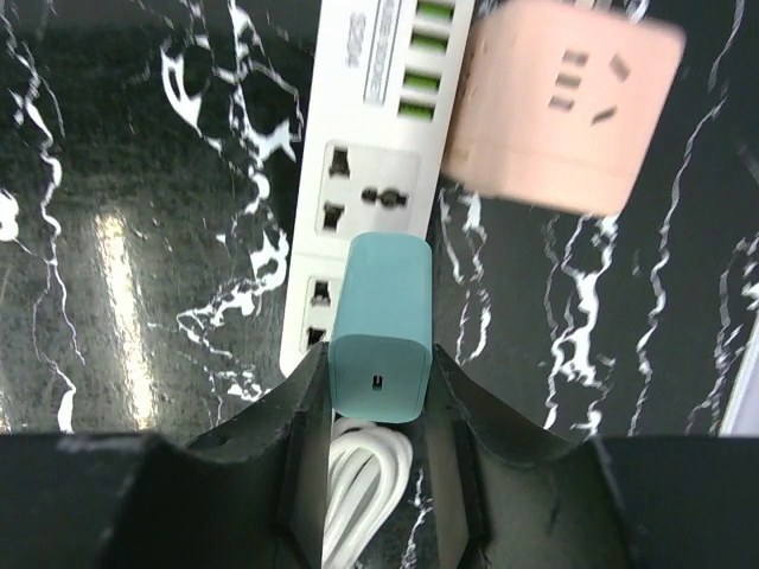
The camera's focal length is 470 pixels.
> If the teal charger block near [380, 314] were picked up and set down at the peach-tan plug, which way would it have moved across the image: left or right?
right
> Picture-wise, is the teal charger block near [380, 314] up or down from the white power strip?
down
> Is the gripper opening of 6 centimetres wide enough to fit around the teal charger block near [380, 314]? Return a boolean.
true
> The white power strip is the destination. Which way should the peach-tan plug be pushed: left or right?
left
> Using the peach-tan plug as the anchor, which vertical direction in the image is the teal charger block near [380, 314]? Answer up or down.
down
